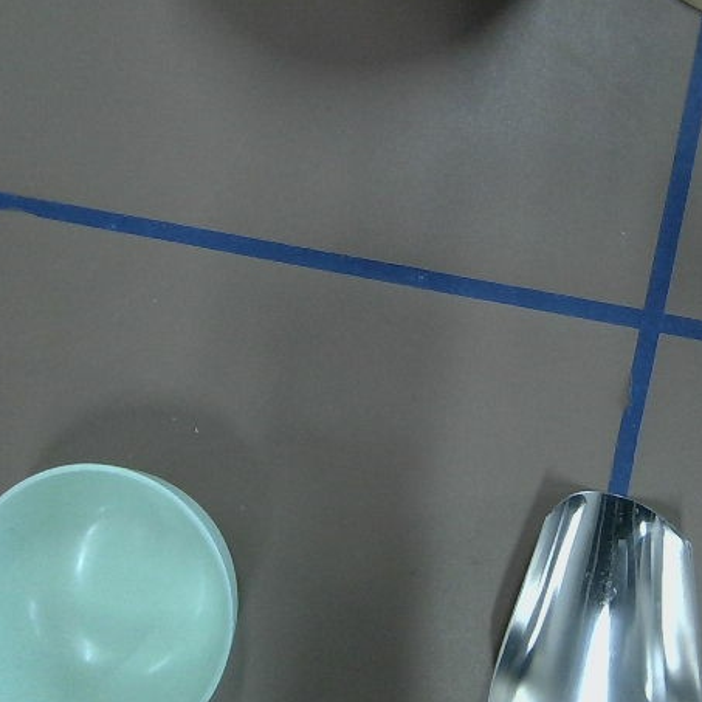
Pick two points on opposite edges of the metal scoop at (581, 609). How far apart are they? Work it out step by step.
Real size ≈ 8.6 cm
Endpoints: (515, 609), (695, 609)
Size in the image = 695 - 515 = 180 px
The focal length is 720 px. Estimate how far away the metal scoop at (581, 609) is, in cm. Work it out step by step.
Distance from the camera = focal length × real size / size in the image = 720 × 8.6 / 180 = 34.4 cm
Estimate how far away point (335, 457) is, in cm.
37.6
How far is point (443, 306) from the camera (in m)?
0.372
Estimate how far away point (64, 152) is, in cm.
39.3
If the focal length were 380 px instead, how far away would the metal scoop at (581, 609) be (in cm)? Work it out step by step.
Distance from the camera = focal length × real size / size in the image = 380 × 8.6 / 180 = 18.2 cm
